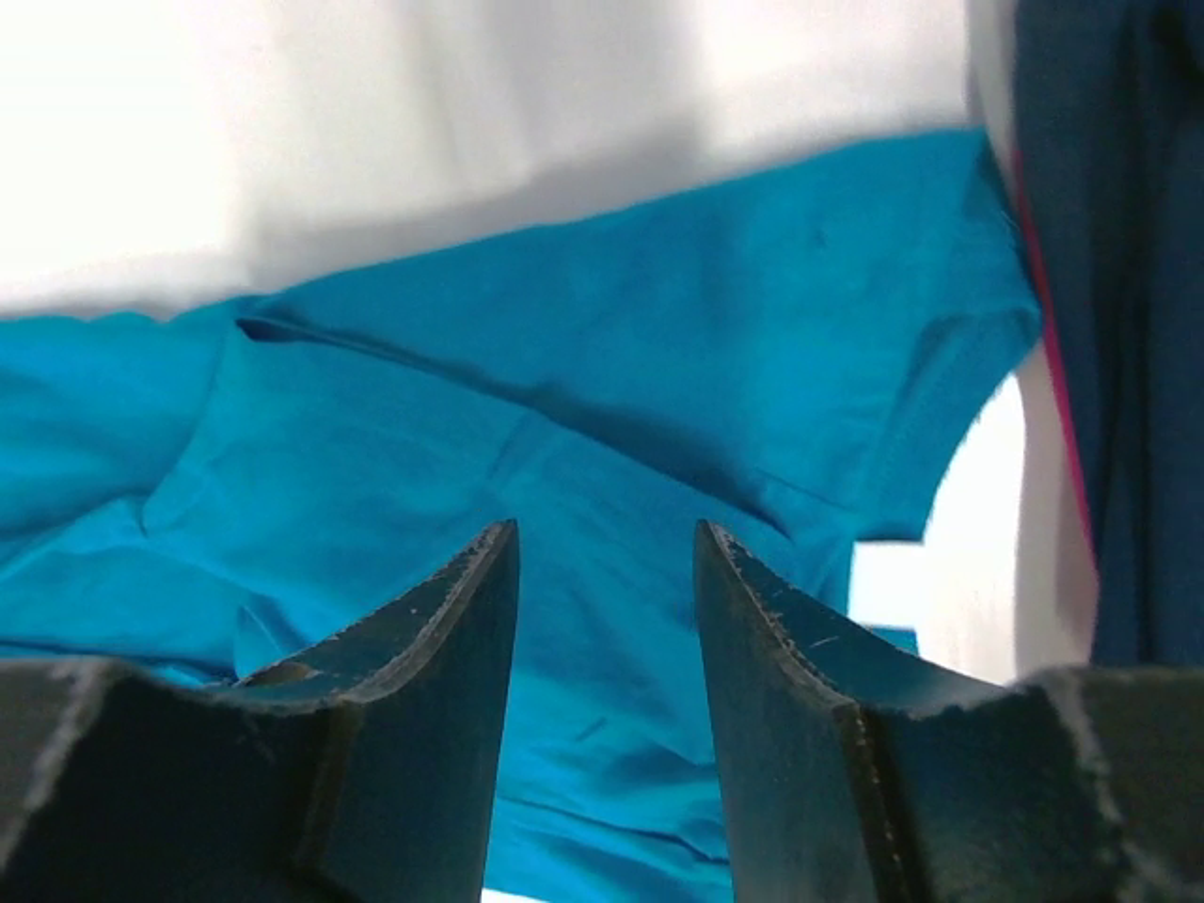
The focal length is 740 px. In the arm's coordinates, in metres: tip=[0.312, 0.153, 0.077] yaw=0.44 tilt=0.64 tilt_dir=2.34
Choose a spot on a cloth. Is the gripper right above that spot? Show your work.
Cloth: pixel (766, 352)
Spot straight below the gripper: (655, 452)
Offset right in the picture ≈ 0.029 m
Offset up in the picture ≈ 0.029 m
Picture right, in the arm's axes = (cos(yaw), sin(yaw)) = (cos(0.44), sin(0.44)) = (0.905, 0.426)
Picture up, in the arm's axes = (-sin(yaw), cos(yaw)) = (-0.426, 0.905)
Move = offset right × picture right + offset up × picture up = 0.029 × (0.905, 0.426) + 0.029 × (-0.426, 0.905) = (0.014, 0.039) m
New position = tip + move = (0.312, 0.153) + (0.014, 0.039) = (0.326, 0.192) m
Length of the move = √(0.014² + 0.039²) = 0.041 m
Lined up (within 0.02 m)? 0.041 ≥ 0.02, so no
